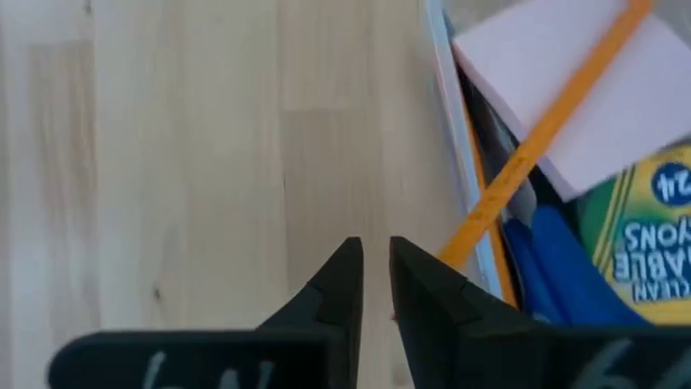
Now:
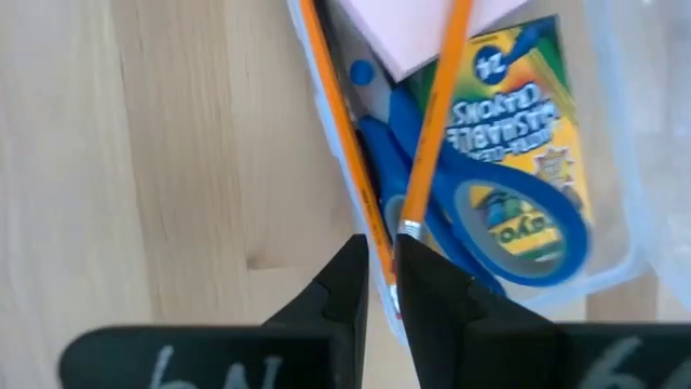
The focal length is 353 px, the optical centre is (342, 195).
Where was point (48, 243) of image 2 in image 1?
hidden
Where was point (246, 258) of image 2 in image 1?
[391, 377]
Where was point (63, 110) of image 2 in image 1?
[236, 228]
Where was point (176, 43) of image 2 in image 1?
[335, 167]
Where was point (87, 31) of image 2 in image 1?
[262, 160]
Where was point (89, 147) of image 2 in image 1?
[254, 261]
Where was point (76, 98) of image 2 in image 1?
[247, 218]
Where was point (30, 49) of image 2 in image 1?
[218, 177]
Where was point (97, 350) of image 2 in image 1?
on the gripper
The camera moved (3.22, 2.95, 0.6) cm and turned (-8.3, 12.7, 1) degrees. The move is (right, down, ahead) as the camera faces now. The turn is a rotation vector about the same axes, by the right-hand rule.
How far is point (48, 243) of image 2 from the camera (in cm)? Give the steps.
In image 1: hidden, so can't triangulate
Estimated depth ~ 15.3 cm
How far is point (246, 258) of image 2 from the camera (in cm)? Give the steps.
In image 1: (391, 377)
Lens distortion: small
Without the rotation = (391, 377) rotated by (8.3, -12.7, -1) degrees = (314, 315)
Disparity in x = 314 - 246 = 68 px
Pixels from centre = 314 - 342 = -28 px
Depth = (focal length * move right - pixels from centre * move ahead) / disparity = (353 * 3.22 - (-28) * 0.6) / 68 = (1136.66 - (-16.8)) / 68 = 1153.46 / 68 = 17.0 cm
